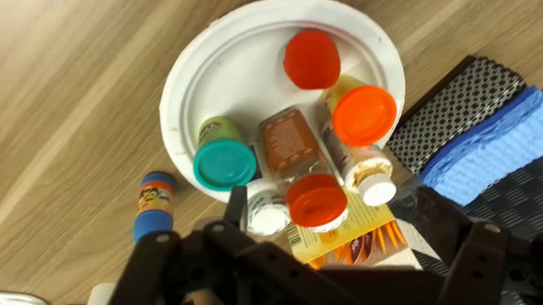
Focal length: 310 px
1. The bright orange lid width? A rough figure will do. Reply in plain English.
Probably around 5 centimetres.
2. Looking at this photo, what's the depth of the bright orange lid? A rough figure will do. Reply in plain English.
Roughly 24 centimetres from the viewpoint.
